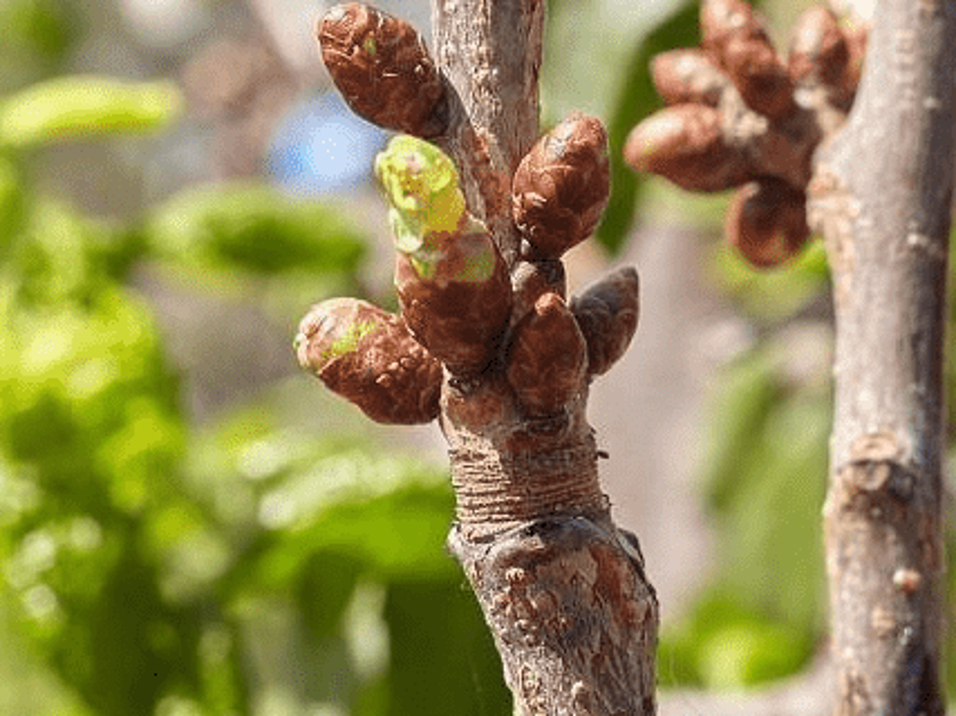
How far does the camera sit from the brown bud scale at <370, 361> (millimeters)?
221
How far does the camera sit from the point at <923, 688> (millimeters)?
249
How far does the camera sit from the point at <589, 177> (millimeters)?
214
How far does the camera sit from the point at <122, 607> (millimeters)?
347
How far does the camera sit from the point at <536, 573> (millimeters)?
221
